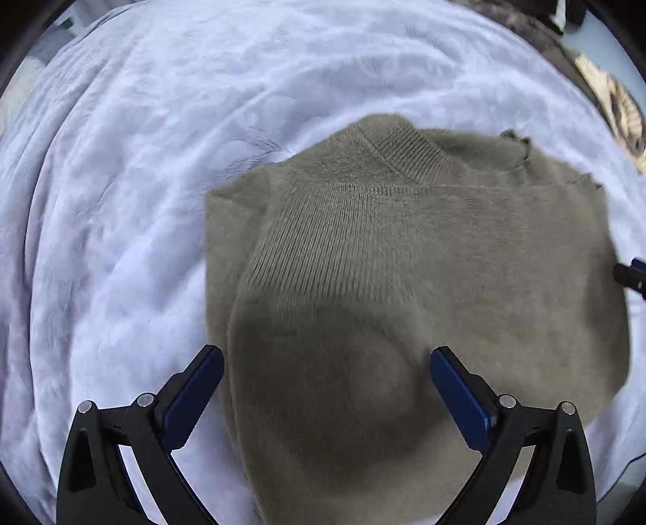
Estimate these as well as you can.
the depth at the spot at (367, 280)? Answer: 126 mm.
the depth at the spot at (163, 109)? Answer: 173 mm.
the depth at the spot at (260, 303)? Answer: 127 mm.
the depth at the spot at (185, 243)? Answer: 149 mm.
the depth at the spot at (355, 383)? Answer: 116 mm.
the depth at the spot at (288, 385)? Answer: 117 mm.
